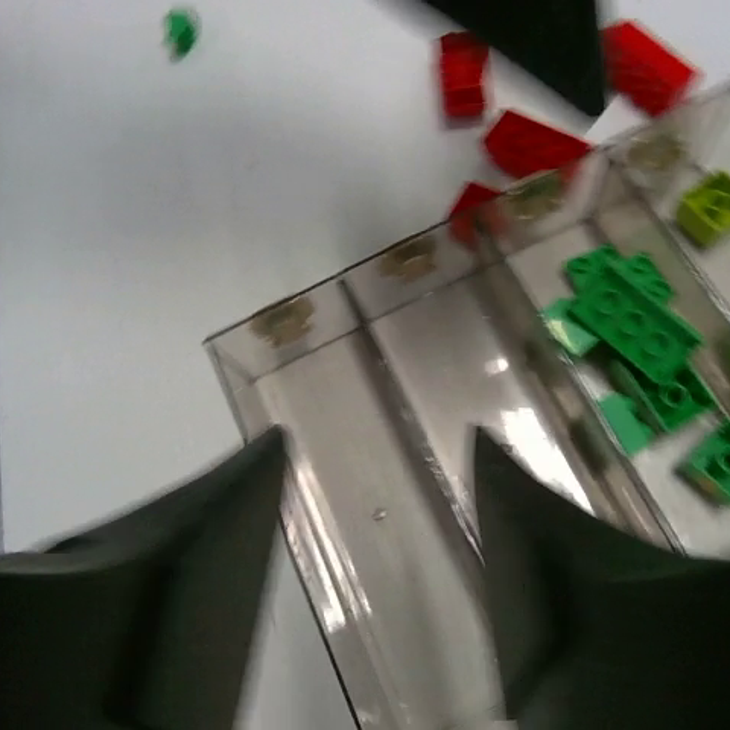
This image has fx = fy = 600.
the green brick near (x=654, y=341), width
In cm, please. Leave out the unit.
3.2
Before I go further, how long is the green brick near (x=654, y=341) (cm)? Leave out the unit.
6.2
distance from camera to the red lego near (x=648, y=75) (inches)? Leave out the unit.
14.6
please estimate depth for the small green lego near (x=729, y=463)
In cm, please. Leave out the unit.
30.7
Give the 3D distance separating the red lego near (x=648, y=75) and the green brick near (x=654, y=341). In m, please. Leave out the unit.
0.185
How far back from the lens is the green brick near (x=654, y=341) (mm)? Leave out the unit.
305
